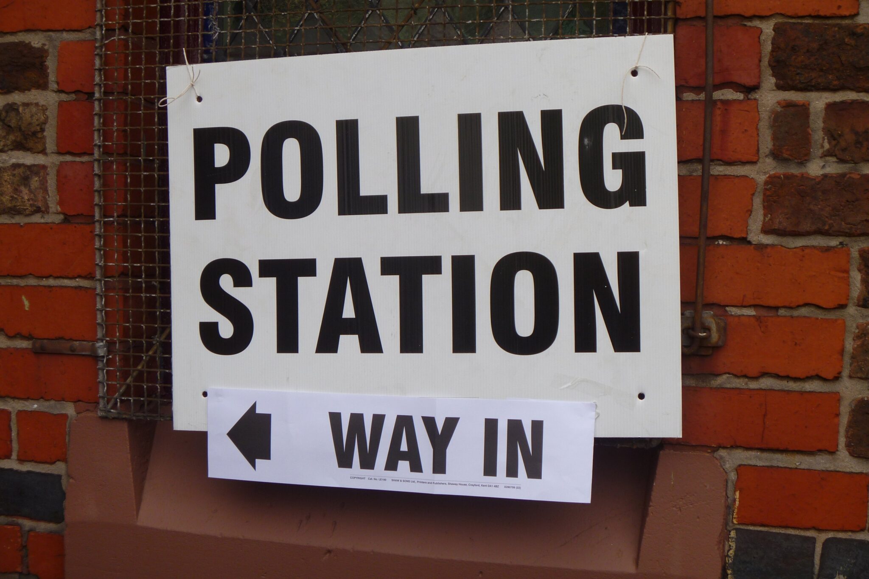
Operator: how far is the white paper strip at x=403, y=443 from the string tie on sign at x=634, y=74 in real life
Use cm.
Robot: 48.0
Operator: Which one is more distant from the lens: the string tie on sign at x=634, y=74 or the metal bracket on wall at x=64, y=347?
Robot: metal bracket on wall
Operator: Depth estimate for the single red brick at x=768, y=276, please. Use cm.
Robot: 78.9
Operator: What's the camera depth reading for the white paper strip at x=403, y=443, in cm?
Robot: 80.6
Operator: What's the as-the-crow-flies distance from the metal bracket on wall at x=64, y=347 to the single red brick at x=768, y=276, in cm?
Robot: 84.8
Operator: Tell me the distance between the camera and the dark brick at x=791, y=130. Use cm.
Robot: 78.5
